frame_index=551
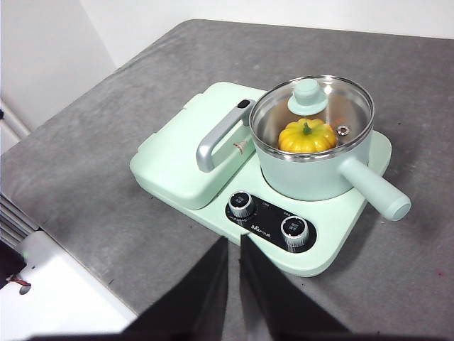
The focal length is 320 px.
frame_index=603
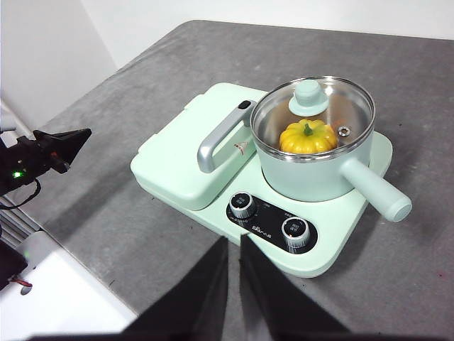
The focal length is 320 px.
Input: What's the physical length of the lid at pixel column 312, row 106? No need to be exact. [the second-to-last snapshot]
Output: 0.15 meters
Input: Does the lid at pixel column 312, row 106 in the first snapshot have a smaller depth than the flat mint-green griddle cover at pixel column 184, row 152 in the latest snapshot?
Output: Yes
